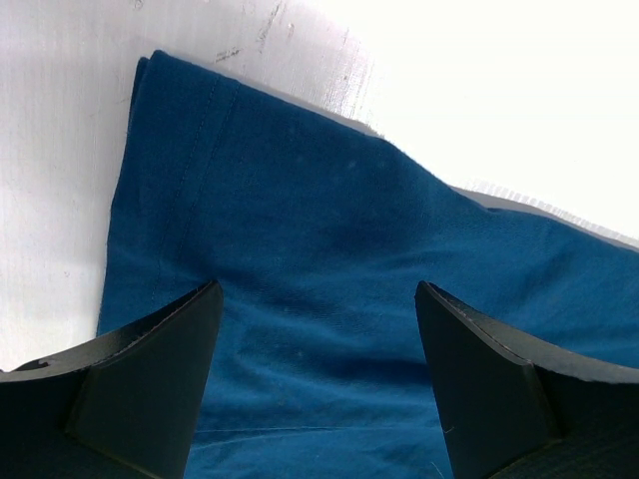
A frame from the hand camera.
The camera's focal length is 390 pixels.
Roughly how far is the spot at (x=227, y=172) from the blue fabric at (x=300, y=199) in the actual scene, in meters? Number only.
0.028
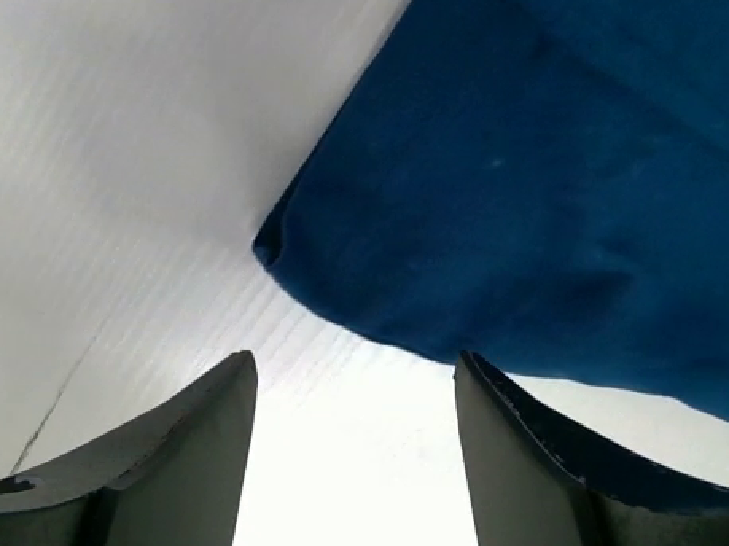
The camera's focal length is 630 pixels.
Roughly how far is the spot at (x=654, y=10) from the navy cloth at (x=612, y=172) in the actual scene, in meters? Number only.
0.040
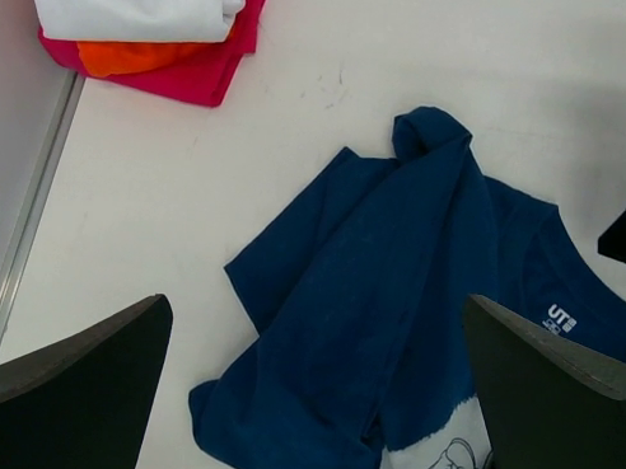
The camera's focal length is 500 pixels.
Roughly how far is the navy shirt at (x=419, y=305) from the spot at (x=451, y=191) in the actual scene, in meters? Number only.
0.096
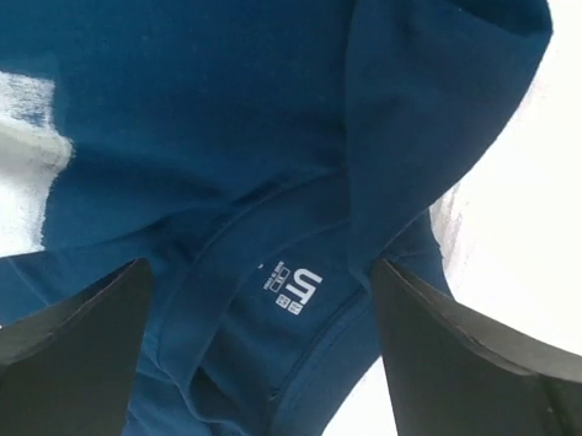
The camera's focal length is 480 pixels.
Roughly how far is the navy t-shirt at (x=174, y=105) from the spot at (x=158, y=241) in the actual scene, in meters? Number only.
0.060
